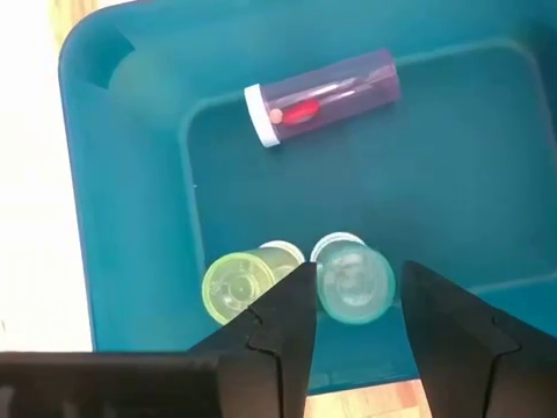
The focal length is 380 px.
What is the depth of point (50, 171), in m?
0.188
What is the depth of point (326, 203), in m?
0.173
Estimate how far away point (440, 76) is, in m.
0.172
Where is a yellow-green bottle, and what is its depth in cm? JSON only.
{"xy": [241, 285], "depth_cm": 11.2}
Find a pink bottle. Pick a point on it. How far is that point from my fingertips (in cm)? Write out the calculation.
Where the fingertips would meet: at (360, 275), depth: about 10.9 cm
Pink bottle: at (323, 95), depth: about 16.0 cm
Forward = object depth - fingertip depth = 16.0 - 10.9 = 5.1 cm
Right of the fingertips: about -1.1 cm
Down from the fingertips: about -6.7 cm
Straight-line distance = sqrt(forward^2 + right^2 + down^2) = sqrt(5.1^2 + (-1.1)^2 + (-6.7)^2) = 8.5 cm
